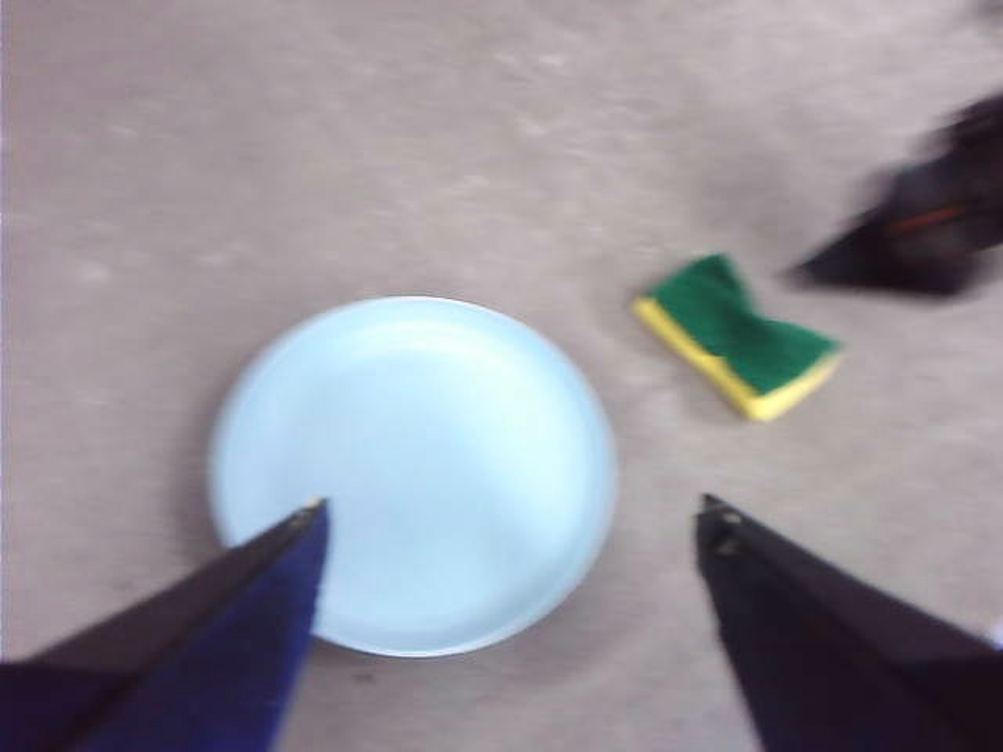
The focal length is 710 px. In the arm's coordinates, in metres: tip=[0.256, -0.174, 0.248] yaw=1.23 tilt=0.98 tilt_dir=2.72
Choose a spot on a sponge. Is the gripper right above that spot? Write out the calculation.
Sponge: at (737, 332)
Going straight down, the gripper lands at: (459, 736)
Gap right in the image ~ 0.160 m
Gap up in the image ~ 0.218 m
Image right, in the arm's axes = (cos(yaw), sin(yaw)) = (cos(1.23), sin(1.23)) = (0.334, 0.942)
Image up, in the arm's axes = (-sin(yaw), cos(yaw)) = (-0.942, 0.334)
Move = gap right * image right + gap up * image up = 0.160 * (0.334, 0.942) + 0.218 * (-0.942, 0.334) = (-0.152, 0.224) m
New position = tip + move = (0.256, -0.174) + (-0.152, 0.224) = (0.104, 0.050) m
Length of the move = sqrt((-0.152)**2 + 0.224**2) = 0.271 m
Lined up (within 0.02 m)? 0.271 >= 0.02, so no
